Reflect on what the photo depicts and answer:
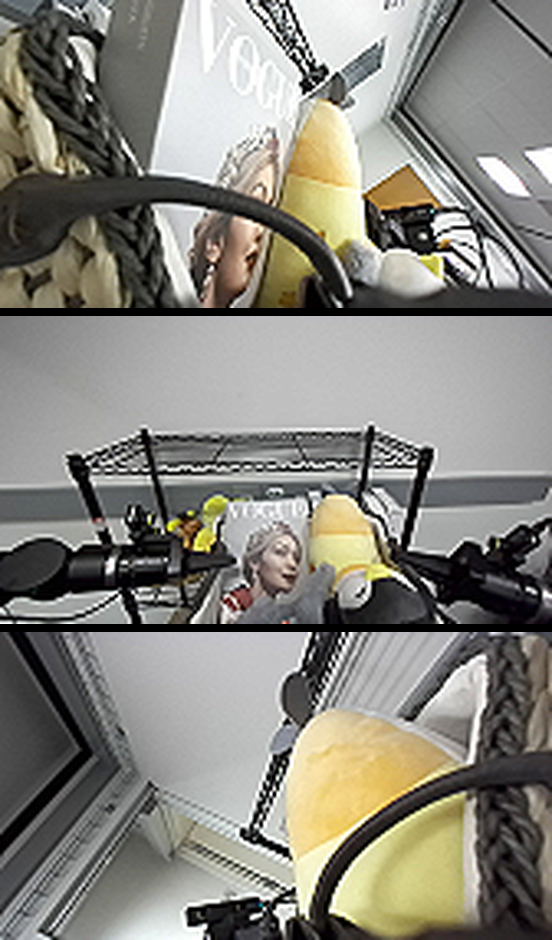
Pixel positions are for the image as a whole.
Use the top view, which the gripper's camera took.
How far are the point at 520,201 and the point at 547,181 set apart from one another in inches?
24.67

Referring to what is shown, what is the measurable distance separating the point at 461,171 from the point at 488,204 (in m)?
0.46

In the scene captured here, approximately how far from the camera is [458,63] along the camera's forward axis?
2257 millimetres

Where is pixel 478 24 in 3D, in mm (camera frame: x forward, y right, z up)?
(1841, 1296, 870)

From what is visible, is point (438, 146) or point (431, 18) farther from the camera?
point (438, 146)

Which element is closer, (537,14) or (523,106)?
(537,14)

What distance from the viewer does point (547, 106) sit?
70.58 inches

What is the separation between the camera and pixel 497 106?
2.18m

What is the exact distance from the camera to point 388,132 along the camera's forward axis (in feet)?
12.00

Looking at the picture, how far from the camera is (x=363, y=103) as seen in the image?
249.5 centimetres

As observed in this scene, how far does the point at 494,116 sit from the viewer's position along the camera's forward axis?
90.08 inches

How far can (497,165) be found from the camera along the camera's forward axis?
2694 millimetres

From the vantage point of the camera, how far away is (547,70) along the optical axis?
1.64 m

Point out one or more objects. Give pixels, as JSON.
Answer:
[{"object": "basket", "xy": [51, 165]}]

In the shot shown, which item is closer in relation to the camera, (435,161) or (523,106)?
(523,106)

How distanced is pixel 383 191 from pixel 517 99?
6.001ft

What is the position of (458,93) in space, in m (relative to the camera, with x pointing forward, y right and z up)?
(2.512, 1.595, 0.592)

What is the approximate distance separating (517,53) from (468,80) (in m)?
0.56
